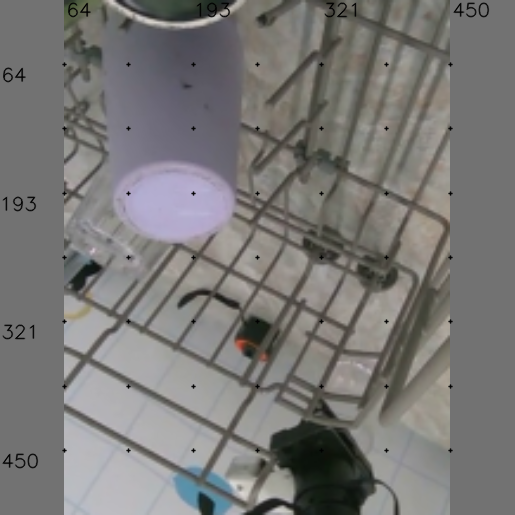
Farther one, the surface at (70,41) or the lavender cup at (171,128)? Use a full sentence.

From the camera's viewpoint, the farther of the surface at (70,41) and the lavender cup at (171,128) is the surface at (70,41).

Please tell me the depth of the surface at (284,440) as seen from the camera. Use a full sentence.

The z-distance from the camera to the surface at (284,440) is 48.8 centimetres.

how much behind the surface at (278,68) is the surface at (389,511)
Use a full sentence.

The distance from the camera to the surface at (389,511) exceeds that to the surface at (278,68) by 31.9 centimetres.

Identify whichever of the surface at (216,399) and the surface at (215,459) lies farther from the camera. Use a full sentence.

Out of the surface at (216,399) and the surface at (215,459), the one further from the camera is the surface at (216,399).

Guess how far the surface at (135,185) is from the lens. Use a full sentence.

The surface at (135,185) is at a depth of 26.6 centimetres.

